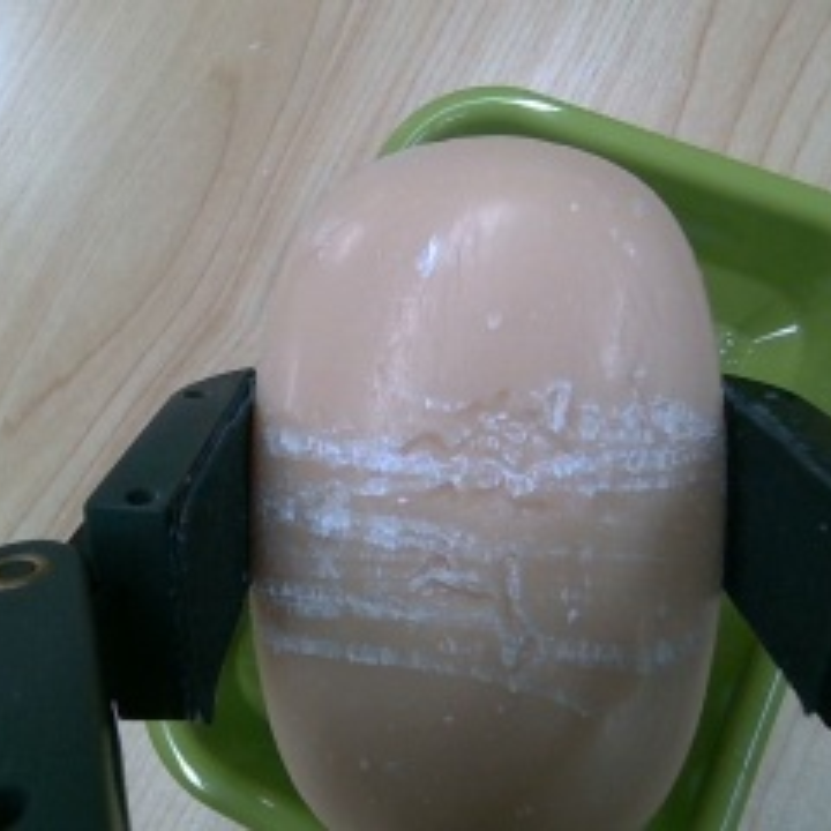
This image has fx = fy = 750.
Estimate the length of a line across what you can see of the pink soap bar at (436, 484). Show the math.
Physical size ≈ 4.9 cm
Edges: (257, 484), (721, 484)
Size in pixels = 721 - 257 = 464 px
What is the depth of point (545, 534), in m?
0.072
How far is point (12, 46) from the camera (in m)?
0.185
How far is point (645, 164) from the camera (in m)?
0.126
